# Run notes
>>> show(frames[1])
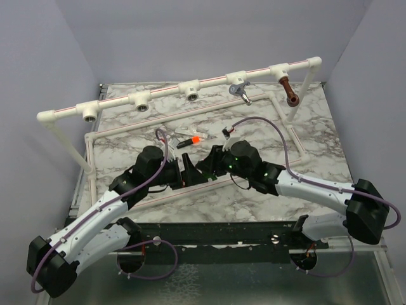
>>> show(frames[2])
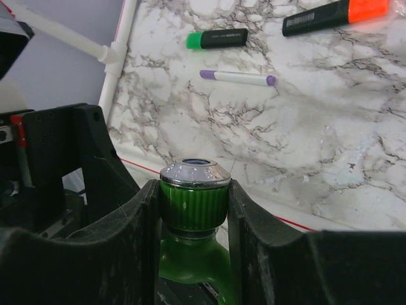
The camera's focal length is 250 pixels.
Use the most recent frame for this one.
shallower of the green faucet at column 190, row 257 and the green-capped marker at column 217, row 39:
The green faucet.
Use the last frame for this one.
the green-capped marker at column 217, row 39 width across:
26 millimeters.
